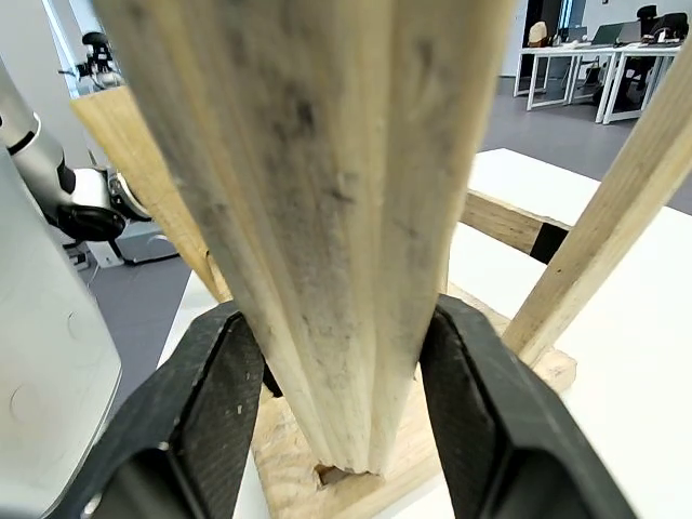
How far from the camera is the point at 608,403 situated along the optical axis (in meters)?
0.233

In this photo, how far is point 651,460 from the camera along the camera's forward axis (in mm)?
199

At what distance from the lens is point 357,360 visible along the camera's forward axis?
79 mm

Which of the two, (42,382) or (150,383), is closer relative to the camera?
(150,383)

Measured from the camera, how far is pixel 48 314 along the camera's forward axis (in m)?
0.202

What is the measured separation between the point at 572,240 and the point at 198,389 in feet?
0.453

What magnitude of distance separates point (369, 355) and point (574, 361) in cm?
22.4

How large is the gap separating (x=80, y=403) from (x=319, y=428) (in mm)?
193

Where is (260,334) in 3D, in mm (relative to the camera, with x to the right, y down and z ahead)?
(-19, 13, 78)

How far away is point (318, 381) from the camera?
8.8 cm

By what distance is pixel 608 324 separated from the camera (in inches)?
11.42

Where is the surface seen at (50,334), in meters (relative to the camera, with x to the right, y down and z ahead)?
(-0.179, 0.033, 0.201)

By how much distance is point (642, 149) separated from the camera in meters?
0.101

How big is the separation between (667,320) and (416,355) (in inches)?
13.10

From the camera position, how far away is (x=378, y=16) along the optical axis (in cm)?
3.5

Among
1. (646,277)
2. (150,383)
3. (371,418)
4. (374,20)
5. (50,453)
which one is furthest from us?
(646,277)

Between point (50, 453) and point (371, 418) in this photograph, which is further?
point (50, 453)

